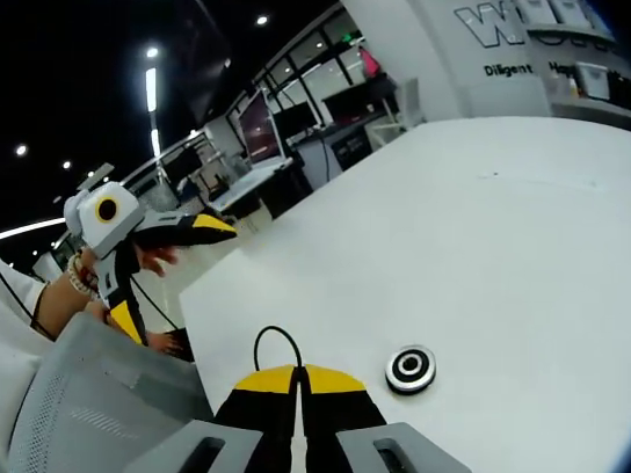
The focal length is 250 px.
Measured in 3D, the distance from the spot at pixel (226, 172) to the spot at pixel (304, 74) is 98.2 inches.
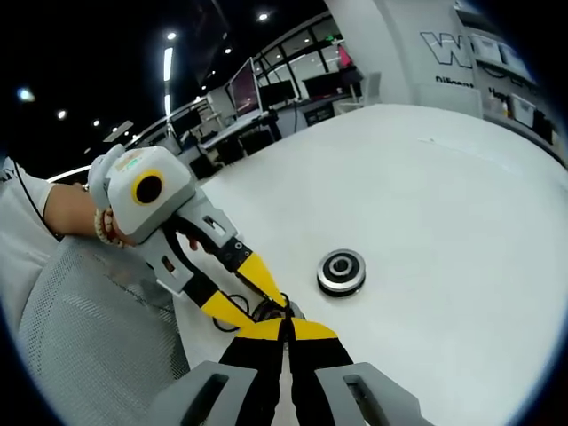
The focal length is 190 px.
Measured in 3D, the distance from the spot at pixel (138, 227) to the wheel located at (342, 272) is 6.7 inches.
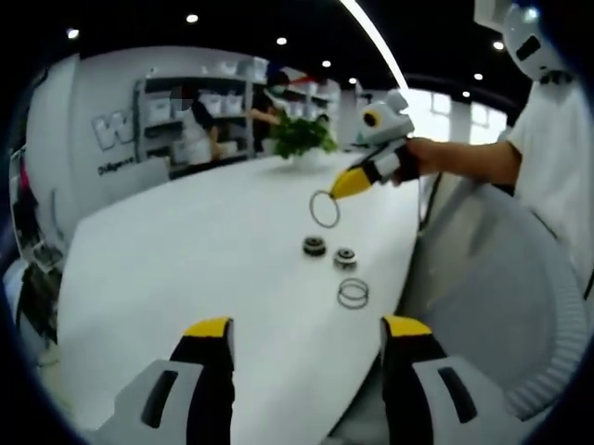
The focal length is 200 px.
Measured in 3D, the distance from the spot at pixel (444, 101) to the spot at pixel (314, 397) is 230.3 inches.
